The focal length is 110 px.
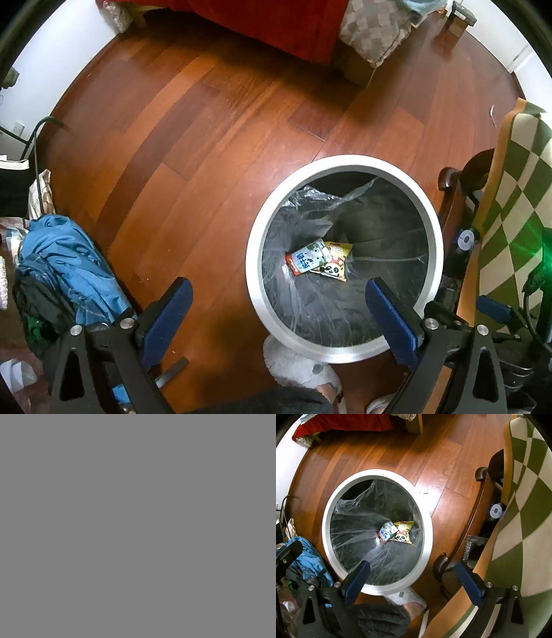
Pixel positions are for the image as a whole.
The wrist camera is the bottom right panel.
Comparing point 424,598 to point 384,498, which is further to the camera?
point 424,598

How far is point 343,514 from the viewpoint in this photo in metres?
0.22

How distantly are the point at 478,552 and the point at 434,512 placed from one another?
0.757 feet

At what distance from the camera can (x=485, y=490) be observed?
33.6cm

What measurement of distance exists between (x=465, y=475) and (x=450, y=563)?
381mm

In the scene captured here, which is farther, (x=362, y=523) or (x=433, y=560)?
(x=433, y=560)

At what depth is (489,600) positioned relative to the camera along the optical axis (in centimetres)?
4.4

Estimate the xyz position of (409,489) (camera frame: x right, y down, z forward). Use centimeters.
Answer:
(-0.6, -5.6, 16.0)

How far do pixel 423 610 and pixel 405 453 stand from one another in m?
0.76

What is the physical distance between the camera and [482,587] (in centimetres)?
6.0

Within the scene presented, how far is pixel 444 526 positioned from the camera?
0.42m

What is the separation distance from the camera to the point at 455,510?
1.364 feet

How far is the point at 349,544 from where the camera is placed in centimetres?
25.4

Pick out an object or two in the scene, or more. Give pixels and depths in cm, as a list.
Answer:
- bin (377, 473): 16.6 cm

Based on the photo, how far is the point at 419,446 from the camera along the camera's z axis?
1.432ft

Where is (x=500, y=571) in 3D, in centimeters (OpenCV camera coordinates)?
(12.0, 6.1, 10.3)

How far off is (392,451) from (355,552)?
504 mm

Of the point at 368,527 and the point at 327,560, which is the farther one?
the point at 327,560
